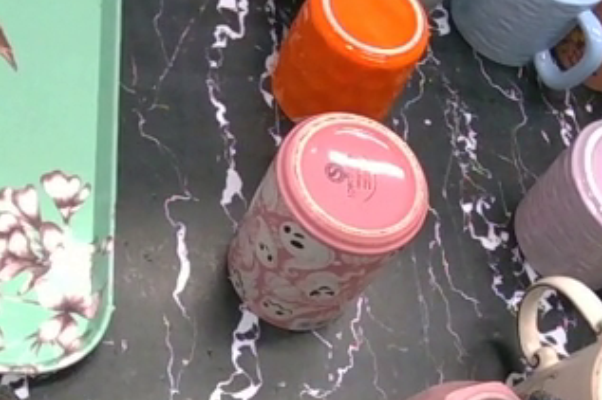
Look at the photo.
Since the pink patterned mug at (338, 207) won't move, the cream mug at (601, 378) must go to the left in the image to meet it.
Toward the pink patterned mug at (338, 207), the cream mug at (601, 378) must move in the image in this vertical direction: up.
